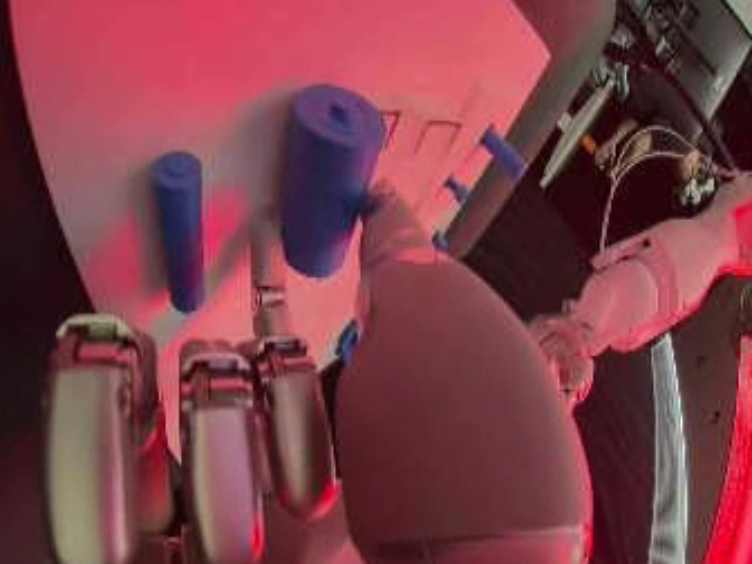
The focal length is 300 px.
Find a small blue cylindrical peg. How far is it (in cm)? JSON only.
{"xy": [175, 175], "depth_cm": 7.5}
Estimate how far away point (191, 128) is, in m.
0.079
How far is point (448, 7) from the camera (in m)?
0.111
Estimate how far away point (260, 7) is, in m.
0.068
